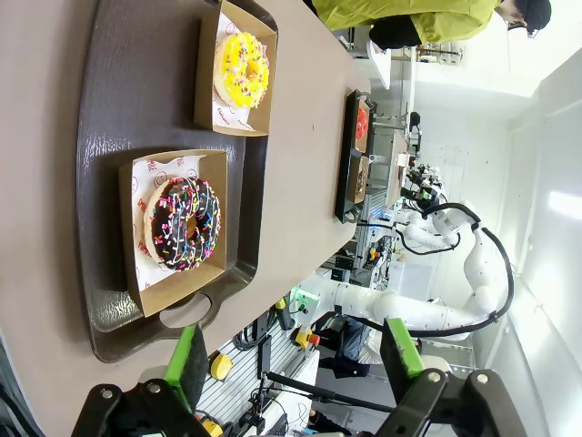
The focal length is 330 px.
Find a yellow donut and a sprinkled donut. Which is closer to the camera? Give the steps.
Yellow donut: pixel (241, 63), depth ≈ 33.1 cm
Sprinkled donut: pixel (178, 245), depth ≈ 29.2 cm
Comparison: 29.2 < 33.1
Closer to the camera: sprinkled donut
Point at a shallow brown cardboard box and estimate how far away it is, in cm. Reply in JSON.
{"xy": [165, 293], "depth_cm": 31.9}
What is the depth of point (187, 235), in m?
0.314
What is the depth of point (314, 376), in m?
1.453
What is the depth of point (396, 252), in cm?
287.6
